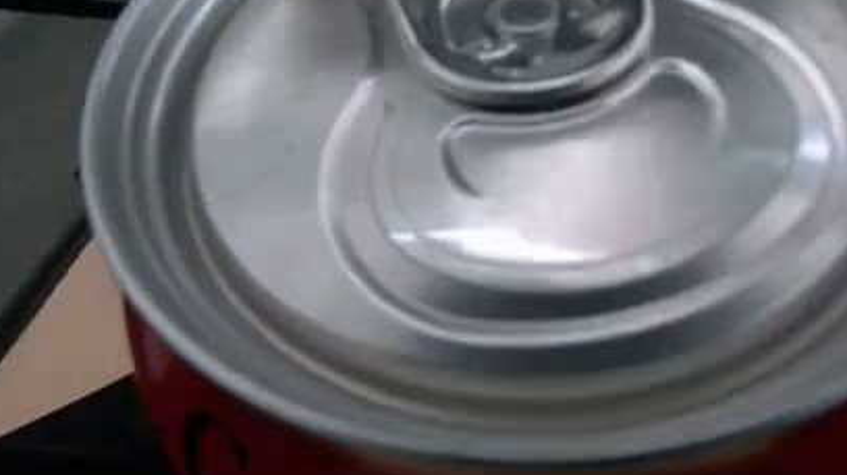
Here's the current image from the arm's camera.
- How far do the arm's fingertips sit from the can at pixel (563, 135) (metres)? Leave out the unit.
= 0.040
